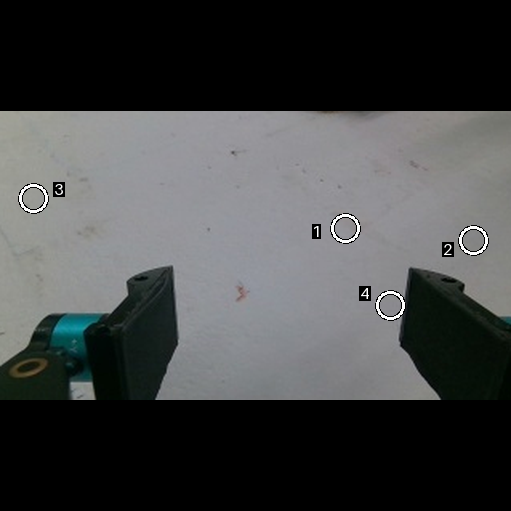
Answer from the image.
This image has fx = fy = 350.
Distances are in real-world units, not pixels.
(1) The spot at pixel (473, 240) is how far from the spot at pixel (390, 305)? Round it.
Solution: ~9 centimeters
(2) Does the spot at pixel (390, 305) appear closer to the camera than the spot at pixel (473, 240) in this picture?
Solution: Yes
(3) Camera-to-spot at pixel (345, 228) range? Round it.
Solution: It's 24 centimeters away.
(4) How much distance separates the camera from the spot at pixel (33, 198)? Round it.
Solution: Maybe 25 centimeters.
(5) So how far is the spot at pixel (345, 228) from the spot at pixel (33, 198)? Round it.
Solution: About 22 centimeters, straight-line.
